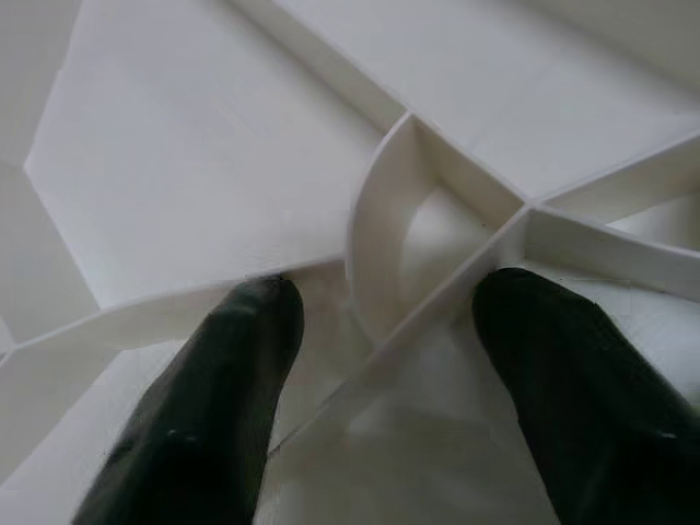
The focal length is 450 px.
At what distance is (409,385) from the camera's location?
100 millimetres

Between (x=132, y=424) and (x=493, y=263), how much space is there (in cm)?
7.6

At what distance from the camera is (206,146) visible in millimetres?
155

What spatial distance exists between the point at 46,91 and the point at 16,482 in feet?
0.553

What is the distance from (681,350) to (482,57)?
8.6 centimetres

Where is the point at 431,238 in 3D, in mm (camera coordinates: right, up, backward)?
(19, 6, -109)

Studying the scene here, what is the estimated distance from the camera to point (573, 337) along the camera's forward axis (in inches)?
2.63

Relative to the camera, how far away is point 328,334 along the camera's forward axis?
11.0cm

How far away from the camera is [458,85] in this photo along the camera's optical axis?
0.119 meters

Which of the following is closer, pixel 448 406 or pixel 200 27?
pixel 448 406

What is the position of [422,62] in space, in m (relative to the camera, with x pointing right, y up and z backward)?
(0.019, 0.056, -0.124)

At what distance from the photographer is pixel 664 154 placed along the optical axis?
0.090m

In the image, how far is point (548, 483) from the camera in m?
0.072

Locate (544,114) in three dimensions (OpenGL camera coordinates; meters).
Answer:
(0.047, 0.037, -0.110)

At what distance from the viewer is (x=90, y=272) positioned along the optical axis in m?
0.153

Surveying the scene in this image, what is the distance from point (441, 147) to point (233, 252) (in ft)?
0.220

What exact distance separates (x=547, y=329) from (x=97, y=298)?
13.8 centimetres

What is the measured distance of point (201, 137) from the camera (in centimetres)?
15.7

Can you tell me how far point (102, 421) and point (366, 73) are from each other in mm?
122

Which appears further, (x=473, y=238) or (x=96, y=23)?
(x=96, y=23)

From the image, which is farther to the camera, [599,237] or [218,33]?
[218,33]

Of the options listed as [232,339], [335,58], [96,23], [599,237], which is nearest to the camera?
[232,339]

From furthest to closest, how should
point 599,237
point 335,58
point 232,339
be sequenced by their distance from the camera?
point 335,58
point 599,237
point 232,339
